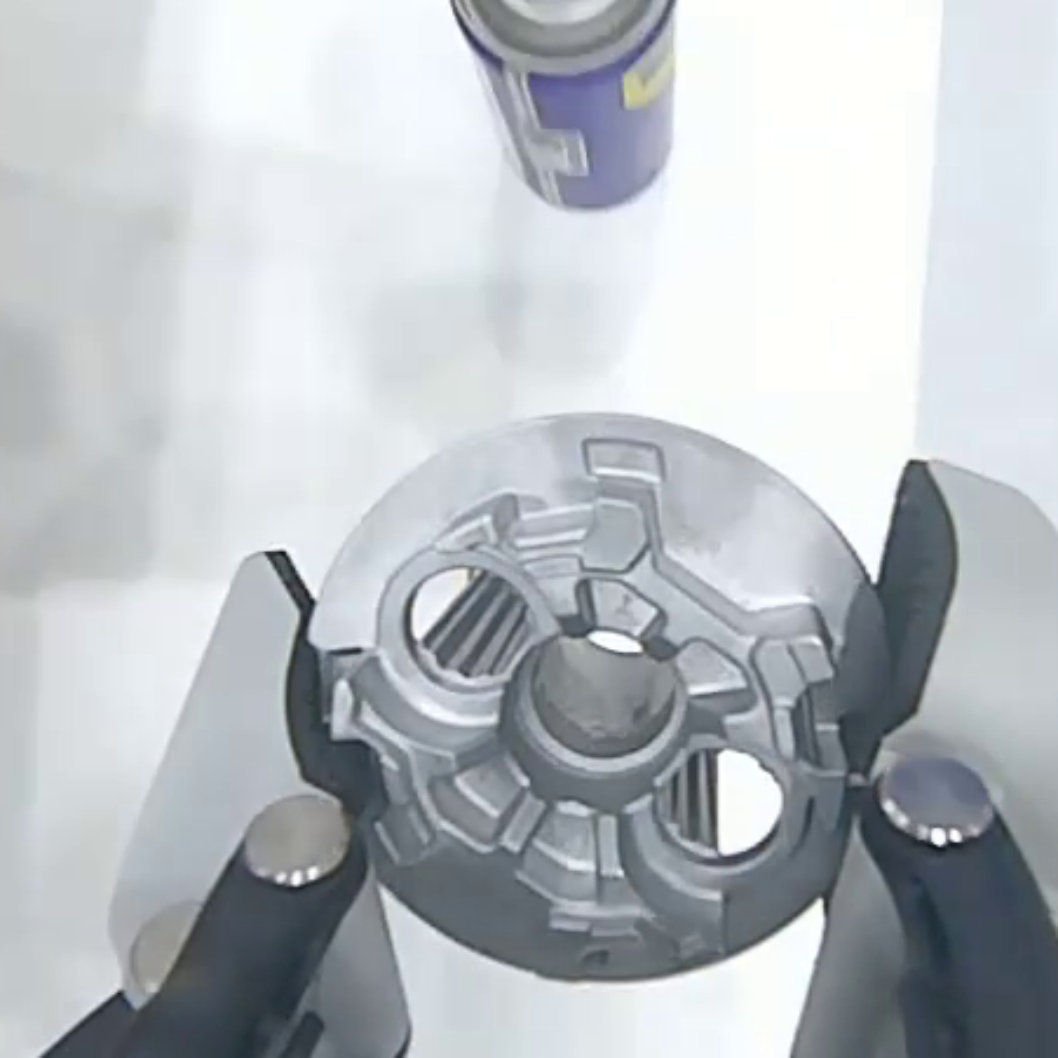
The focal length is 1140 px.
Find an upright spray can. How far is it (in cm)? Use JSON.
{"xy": [568, 31], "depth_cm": 20.6}
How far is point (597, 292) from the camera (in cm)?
30.7
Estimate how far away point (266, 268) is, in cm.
31.0
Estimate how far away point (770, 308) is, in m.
0.306
